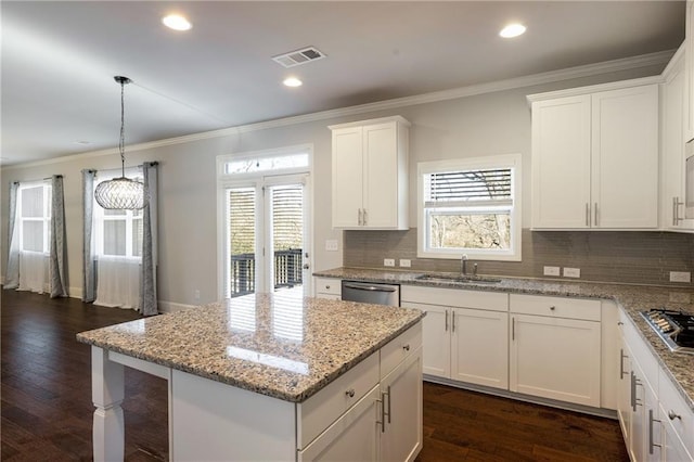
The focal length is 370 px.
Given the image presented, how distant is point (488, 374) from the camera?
122 inches

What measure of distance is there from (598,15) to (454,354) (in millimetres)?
2704

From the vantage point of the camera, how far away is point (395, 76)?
349cm

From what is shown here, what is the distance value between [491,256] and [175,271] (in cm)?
474

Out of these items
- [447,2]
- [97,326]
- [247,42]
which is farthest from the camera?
[97,326]

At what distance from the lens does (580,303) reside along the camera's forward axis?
2.76 m

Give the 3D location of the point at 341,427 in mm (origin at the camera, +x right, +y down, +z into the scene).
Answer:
(-22, 728, 1384)

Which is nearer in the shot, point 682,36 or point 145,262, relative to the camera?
point 682,36

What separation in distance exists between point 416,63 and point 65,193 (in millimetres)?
7567

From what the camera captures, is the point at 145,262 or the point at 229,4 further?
the point at 145,262

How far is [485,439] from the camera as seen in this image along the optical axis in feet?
8.24

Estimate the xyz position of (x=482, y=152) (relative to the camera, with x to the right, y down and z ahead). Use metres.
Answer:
(1.34, -0.78, 3.71)

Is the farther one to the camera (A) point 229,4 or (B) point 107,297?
(B) point 107,297

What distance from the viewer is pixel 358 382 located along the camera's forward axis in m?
1.50

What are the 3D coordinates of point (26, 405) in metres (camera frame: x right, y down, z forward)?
(-2.53, 1.37, 2.96)

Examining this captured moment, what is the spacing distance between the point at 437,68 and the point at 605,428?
10.1 ft

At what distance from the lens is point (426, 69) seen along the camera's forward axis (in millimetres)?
3338

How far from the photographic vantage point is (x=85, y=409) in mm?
2902

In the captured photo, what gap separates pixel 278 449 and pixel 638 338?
6.09 feet

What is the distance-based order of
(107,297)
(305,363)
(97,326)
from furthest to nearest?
1. (107,297)
2. (97,326)
3. (305,363)

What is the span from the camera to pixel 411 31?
2703mm

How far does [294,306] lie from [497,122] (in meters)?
2.68

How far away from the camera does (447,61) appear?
316cm
